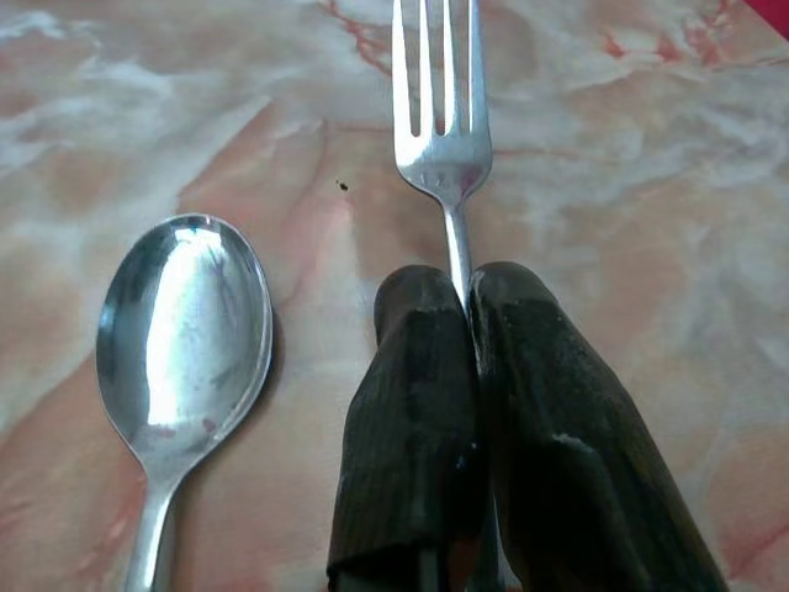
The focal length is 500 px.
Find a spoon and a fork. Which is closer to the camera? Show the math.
Spoon: pixel (183, 341), depth ≈ 12.2 cm
Fork: pixel (444, 160), depth ≈ 14.3 cm
Comparison: 12.2 < 14.3
Closer to the camera: spoon
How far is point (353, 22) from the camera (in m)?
0.205
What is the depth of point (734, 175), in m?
0.164
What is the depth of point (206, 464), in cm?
10.7
